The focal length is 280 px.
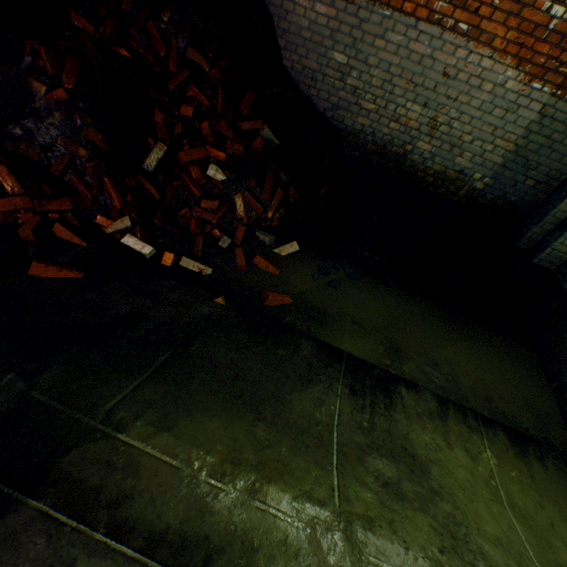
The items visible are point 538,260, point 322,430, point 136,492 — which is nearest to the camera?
point 136,492

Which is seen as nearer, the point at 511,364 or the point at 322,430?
the point at 322,430

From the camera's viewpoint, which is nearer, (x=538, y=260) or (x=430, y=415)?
(x=430, y=415)

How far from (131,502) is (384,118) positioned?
476cm

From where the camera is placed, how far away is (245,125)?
347 cm

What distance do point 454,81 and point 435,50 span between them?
1.41 ft

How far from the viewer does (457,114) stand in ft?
12.2

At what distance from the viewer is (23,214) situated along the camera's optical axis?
98.3 inches

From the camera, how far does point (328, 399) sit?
2.12m

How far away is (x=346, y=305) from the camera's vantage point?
10.3ft

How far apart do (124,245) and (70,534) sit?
91.4 inches

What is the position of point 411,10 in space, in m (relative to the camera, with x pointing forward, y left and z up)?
(3.26, -1.47, 3.14)

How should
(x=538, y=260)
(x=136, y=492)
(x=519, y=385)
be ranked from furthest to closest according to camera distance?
1. (x=538, y=260)
2. (x=519, y=385)
3. (x=136, y=492)

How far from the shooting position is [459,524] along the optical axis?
165 centimetres

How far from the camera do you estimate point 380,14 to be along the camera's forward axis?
3.36 meters

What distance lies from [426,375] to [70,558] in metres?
2.78

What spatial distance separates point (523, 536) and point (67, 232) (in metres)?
4.00

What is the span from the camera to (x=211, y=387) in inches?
72.6

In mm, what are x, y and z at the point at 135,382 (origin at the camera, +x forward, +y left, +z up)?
(1647, 857, -574)

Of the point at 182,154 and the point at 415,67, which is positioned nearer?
the point at 182,154

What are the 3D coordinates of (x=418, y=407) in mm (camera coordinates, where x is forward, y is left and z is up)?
(2332, -1111, -1017)

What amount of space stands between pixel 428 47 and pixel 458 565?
4.77 metres

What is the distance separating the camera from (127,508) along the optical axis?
3.92 ft
